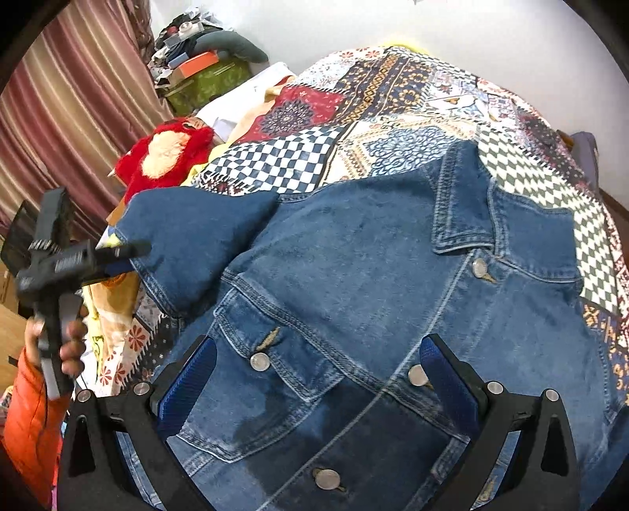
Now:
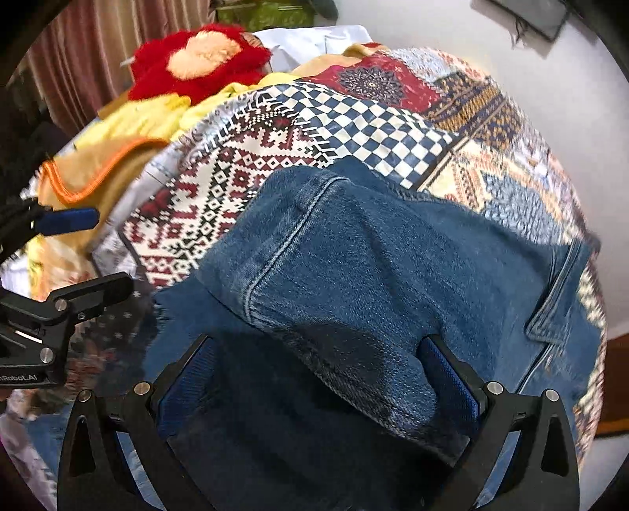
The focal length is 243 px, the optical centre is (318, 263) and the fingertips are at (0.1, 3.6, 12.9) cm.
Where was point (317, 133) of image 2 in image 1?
[244, 183]
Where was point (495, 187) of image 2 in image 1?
[378, 148]
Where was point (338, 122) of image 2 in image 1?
[256, 168]
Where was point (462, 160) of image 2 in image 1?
[346, 145]
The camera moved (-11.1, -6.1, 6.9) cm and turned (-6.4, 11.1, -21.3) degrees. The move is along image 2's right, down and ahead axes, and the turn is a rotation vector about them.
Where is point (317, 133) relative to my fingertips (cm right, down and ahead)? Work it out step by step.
In image 1: (244, 183)
Lens distortion: large, but it mostly cancels out here
Without the rotation = (244, 183) rotated by (6.4, -11.1, 21.3) degrees = (230, 111)
Shift in x = 230 - 317 = -87 px
Pixels from centre = 230 - 318 = -88 px
Depth = (focal length * move right - pixels from centre * move ahead) / shift = (243 * (-11.1) - (-88) * 6.9) / (-87) = (-2697.3 - (-607.2)) / (-87) = -2090.1 / (-87) = 24.0 cm
Right of the camera: about -0.1 cm
Down from the camera: about -14.3 cm
From the fingertips = (right, down, depth) - fingertips = (-0.1, -14.3, 24.0) - (0.1, 3.6, 12.9) = (-0.2, -17.9, 11.1) cm
If I closed now, would that point be between the fingertips? no
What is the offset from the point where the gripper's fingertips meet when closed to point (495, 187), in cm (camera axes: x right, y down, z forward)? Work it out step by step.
In image 1: (378, 148)
Lens distortion: too large to triangulate
Estimated depth: about 19.5 cm
Right of the camera: about 18.7 cm
Down from the camera: about -8.0 cm
From the fingertips = (right, down, depth) - fingertips = (18.7, -8.0, 19.5) - (0.1, 3.6, 12.9) = (18.6, -11.6, 6.6) cm
If I closed now, would that point be between the fingertips? no
